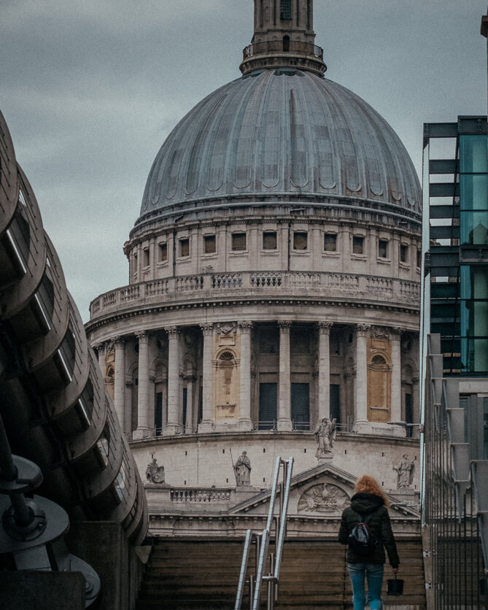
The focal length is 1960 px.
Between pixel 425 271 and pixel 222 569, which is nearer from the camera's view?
pixel 222 569

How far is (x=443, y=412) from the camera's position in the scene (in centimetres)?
1956

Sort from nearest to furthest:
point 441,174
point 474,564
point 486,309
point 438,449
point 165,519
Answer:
point 474,564, point 438,449, point 486,309, point 441,174, point 165,519

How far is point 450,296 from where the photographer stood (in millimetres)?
63151

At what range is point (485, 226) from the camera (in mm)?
56604

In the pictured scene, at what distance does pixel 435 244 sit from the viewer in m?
65.8

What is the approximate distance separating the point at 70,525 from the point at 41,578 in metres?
3.50

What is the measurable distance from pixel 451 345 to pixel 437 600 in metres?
40.8

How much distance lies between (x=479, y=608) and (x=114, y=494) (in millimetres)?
11356

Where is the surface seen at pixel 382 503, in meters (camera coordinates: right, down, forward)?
(1.46, 2.10, 20.71)

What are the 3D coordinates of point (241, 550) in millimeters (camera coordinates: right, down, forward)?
(-40, 3392, 27124)

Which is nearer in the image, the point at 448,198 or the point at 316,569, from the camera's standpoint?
the point at 316,569

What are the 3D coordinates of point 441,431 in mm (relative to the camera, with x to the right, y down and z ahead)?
(2045, 1309, 20301)

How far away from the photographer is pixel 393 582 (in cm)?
2329

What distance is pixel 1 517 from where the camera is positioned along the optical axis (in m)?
23.4

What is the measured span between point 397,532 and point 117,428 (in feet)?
157

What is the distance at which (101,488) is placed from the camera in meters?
25.9

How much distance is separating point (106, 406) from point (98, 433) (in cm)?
140

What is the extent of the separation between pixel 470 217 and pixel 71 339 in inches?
1321

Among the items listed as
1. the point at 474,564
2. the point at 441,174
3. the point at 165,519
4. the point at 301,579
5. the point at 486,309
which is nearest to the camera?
the point at 474,564

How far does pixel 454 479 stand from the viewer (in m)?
17.8

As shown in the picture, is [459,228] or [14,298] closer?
[14,298]

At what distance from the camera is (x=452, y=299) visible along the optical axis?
6278 centimetres
